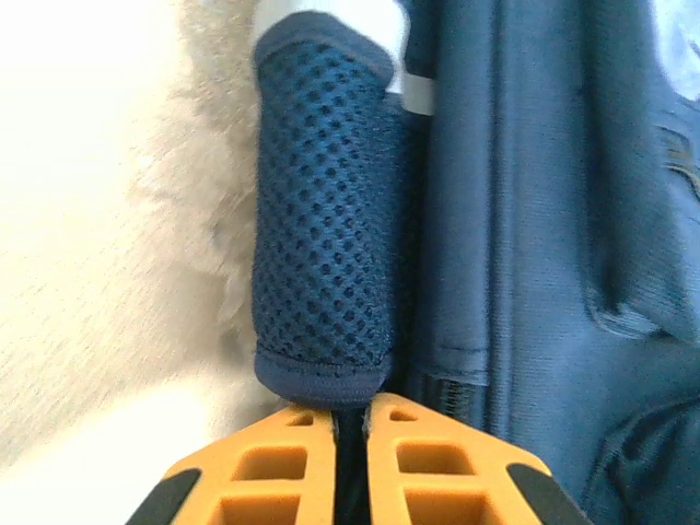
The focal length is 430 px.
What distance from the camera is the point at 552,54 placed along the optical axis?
0.371 ft

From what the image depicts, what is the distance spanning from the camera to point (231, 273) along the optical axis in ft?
0.371

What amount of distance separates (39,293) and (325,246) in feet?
0.200

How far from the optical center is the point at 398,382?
10.8 cm

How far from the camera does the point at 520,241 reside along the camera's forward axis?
106 mm

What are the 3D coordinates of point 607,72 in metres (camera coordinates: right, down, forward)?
(0.073, -0.052, 0.118)

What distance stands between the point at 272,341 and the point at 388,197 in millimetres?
41

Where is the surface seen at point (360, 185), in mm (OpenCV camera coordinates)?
(3, -14, 83)

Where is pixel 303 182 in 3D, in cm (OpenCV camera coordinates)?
(-0.8, -1.5, 8.1)

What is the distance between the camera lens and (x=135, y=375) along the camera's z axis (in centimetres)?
9.9

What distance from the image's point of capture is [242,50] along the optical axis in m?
0.113

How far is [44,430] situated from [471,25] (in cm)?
13.2

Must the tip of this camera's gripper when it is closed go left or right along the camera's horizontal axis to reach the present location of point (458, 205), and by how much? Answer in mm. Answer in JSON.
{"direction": "right", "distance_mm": 26}

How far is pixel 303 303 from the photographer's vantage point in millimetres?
80

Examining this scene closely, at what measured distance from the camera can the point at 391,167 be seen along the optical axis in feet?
0.321

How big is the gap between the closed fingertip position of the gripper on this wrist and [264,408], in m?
0.036

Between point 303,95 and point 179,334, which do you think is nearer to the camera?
point 303,95

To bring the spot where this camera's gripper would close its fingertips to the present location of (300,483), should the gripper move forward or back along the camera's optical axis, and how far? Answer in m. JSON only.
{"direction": "back", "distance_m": 0.034}

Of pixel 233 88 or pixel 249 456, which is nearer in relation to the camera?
pixel 249 456

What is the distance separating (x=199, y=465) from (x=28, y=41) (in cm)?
8.9

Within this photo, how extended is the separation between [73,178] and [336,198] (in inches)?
2.28

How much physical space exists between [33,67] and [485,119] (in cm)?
9.9

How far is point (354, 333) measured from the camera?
0.081 m

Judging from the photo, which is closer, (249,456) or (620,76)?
(249,456)

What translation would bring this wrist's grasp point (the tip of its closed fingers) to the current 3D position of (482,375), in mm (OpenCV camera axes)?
(31, -7, 5)
